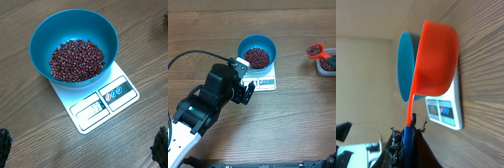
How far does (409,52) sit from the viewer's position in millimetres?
423

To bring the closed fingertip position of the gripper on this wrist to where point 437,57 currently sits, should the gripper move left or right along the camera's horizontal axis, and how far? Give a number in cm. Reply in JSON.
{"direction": "right", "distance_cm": 1.8}

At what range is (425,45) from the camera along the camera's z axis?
0.107 metres

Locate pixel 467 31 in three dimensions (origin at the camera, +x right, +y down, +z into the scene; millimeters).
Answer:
(93, -103, 302)

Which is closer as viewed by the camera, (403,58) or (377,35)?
(403,58)

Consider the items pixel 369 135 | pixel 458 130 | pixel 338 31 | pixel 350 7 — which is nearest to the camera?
pixel 458 130

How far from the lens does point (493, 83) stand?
0.244 m

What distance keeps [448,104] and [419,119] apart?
0.863ft

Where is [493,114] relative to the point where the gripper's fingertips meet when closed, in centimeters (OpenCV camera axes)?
(12.1, 1.4, 15.0)

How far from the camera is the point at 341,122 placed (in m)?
0.977

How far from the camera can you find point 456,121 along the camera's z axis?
1.032ft

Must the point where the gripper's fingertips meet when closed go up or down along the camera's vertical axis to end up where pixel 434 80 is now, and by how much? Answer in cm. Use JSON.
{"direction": "up", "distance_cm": 3.7}

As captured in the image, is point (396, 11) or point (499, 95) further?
point (396, 11)

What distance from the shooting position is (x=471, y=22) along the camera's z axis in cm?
29.0

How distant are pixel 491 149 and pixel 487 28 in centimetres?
19.7

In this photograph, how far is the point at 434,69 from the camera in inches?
4.23

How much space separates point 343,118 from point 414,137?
1.058 meters

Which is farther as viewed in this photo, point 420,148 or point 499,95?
point 499,95

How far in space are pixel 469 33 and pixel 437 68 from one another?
22.1 cm

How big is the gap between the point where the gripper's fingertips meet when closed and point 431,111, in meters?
0.336

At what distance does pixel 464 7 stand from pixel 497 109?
207mm

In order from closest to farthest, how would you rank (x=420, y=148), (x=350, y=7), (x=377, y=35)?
(x=420, y=148) < (x=350, y=7) < (x=377, y=35)

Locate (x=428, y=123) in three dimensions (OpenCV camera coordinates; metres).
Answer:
(0.027, 0.129, 0.491)

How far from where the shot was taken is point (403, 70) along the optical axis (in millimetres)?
439

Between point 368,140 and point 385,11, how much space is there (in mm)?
838

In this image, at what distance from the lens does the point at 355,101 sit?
101.9cm

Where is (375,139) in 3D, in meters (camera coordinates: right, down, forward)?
(-0.315, 0.397, 1.060)
